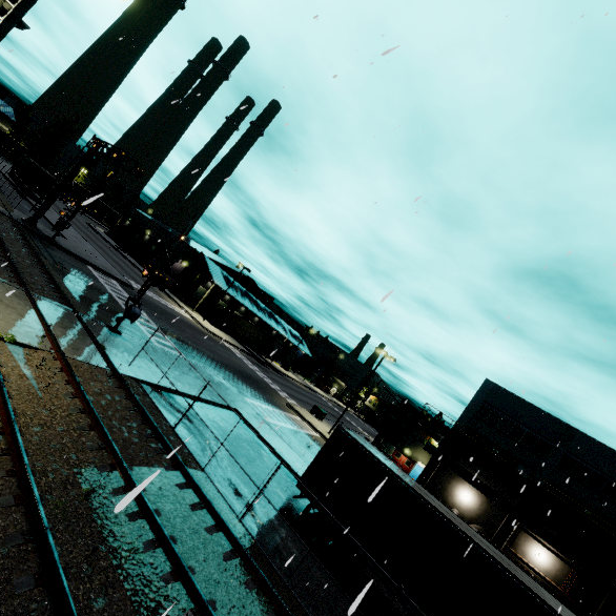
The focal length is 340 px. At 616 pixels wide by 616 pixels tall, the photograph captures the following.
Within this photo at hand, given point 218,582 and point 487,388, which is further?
point 487,388

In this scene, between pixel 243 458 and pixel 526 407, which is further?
pixel 526 407

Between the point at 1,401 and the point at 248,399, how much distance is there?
59.9ft

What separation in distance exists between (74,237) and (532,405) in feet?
171

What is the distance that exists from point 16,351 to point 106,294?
15.8 m

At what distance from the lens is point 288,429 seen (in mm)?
24838

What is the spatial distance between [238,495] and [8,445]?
23.0ft

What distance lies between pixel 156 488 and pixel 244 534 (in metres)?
2.85

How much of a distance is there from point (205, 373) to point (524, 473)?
32329 mm

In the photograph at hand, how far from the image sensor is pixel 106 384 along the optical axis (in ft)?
37.6

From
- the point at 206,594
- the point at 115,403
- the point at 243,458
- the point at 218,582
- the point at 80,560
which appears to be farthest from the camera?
the point at 243,458

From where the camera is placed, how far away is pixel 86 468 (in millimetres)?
7353

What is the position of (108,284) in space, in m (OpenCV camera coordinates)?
(-16.92, -1.96, 28.06)

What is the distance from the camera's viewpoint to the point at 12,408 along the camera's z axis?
7354mm

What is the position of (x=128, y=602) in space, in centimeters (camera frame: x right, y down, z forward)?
(-299, 490, 535)

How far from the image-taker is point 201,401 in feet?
55.9

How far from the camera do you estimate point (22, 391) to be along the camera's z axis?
822 centimetres

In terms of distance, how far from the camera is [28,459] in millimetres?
6383

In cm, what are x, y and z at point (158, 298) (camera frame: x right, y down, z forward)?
(-1827, -115, 4035)

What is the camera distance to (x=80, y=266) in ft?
88.1

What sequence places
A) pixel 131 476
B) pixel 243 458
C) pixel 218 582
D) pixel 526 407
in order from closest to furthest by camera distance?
1. pixel 218 582
2. pixel 131 476
3. pixel 243 458
4. pixel 526 407

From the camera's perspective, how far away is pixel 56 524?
5573 millimetres

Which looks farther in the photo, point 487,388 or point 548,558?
point 487,388
